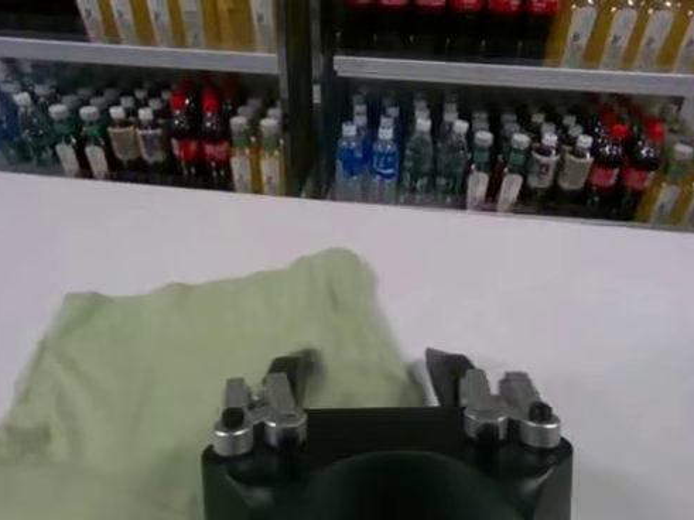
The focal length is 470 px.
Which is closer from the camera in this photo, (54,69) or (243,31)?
(243,31)

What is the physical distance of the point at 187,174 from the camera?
1142mm

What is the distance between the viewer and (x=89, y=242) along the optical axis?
313 millimetres

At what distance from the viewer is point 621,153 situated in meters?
1.00

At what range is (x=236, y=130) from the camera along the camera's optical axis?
1071 millimetres

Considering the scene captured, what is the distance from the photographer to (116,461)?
19.5cm

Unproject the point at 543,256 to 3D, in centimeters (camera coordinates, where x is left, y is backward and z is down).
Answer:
(-13.3, -31.2, -0.2)

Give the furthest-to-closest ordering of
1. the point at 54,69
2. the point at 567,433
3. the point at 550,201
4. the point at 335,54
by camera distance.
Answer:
the point at 54,69, the point at 550,201, the point at 335,54, the point at 567,433

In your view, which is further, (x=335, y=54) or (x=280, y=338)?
(x=335, y=54)

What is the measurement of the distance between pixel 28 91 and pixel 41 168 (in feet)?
0.61

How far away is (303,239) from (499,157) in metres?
0.85

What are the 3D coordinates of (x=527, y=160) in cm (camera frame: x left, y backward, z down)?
(-40.6, -103.9, -22.3)

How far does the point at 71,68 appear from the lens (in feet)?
4.15

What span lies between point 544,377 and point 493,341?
0.03 metres

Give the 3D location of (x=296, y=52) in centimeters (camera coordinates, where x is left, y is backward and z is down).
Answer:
(9.5, -88.9, -39.0)

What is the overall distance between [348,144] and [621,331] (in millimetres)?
866

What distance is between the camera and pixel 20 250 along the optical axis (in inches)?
11.98

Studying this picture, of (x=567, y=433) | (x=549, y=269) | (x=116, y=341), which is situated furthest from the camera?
(x=549, y=269)

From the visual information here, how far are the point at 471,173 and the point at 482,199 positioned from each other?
0.223 feet

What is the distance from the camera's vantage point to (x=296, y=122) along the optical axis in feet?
3.15

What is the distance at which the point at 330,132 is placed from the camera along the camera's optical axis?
1032mm

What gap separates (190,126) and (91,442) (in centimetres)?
99.4

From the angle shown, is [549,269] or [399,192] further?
[399,192]
